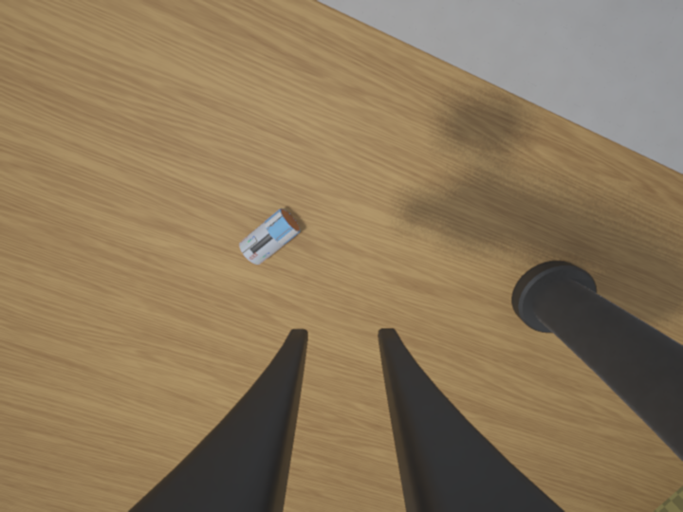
the battery near <269, 236>/the point at <179, 430> farther from lens	The point at <179, 430>
the point at <415, 158> camera range	327 mm
the point at <216, 250> to the battery near <269, 236> straight line	85 mm
the point at <216, 250> or the point at <44, 358> in front	The point at <216, 250>
the point at <488, 94> depth value	306 mm
the point at <155, 249> z distance from camera	365 mm
the point at <239, 61> distance from viewpoint	299 mm
distance from the point at <179, 430> to the point at <155, 249>	289 mm
